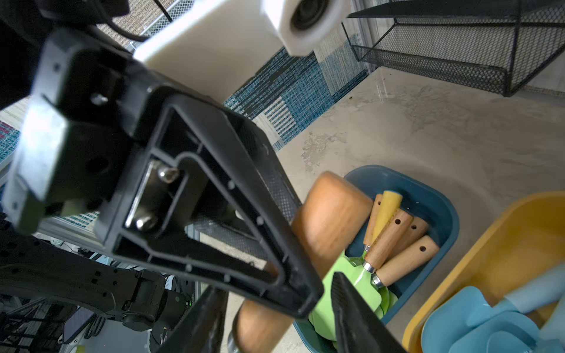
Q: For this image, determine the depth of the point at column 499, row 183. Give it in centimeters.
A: approximately 27.9cm
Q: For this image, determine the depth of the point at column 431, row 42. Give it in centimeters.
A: approximately 44.5cm
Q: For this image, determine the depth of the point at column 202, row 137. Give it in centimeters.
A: approximately 6.2cm
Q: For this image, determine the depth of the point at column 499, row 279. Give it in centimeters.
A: approximately 22.6cm
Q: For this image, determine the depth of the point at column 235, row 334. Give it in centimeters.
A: approximately 7.5cm
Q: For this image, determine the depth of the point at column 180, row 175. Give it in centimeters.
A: approximately 7.3cm
